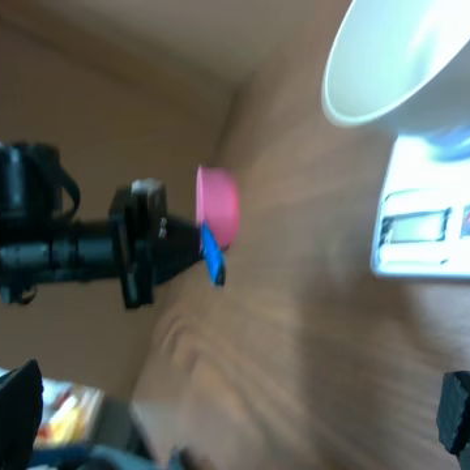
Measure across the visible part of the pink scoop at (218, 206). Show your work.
Physical size: about 3.5 cm
Edge pixels: (196, 206), (238, 206)
Apparent size = 238 - 196 = 42 px
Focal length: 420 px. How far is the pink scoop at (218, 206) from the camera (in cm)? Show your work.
Distance from the camera = focal length * physical size / apparent size = 420 * 3.5 / 42 = 35.0 cm
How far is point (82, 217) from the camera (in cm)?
90.9
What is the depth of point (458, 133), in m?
0.259
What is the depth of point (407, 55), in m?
0.326
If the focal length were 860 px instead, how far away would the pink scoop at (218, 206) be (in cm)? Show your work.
Distance from the camera = focal length * physical size / apparent size = 860 * 3.5 / 42 = 71.7 cm
